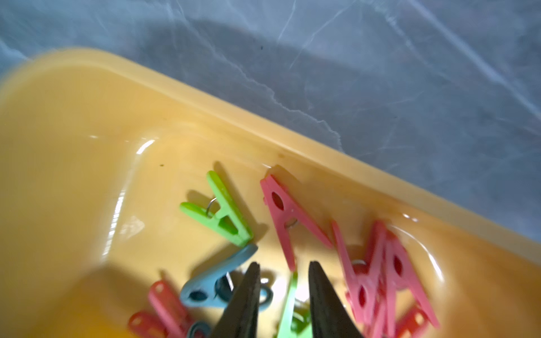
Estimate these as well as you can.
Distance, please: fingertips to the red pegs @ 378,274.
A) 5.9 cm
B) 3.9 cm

A)

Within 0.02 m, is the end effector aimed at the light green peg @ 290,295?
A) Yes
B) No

B)

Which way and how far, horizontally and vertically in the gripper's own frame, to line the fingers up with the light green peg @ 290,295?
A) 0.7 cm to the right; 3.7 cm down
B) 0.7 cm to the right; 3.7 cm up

A)

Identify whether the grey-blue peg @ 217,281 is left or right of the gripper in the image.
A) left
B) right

A)

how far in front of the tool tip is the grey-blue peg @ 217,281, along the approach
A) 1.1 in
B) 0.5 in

B)

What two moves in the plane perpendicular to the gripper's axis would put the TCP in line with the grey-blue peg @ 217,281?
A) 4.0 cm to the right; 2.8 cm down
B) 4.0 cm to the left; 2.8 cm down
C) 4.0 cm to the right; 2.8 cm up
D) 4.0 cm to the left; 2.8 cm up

B)

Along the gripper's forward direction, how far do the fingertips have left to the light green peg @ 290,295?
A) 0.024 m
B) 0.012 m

B)

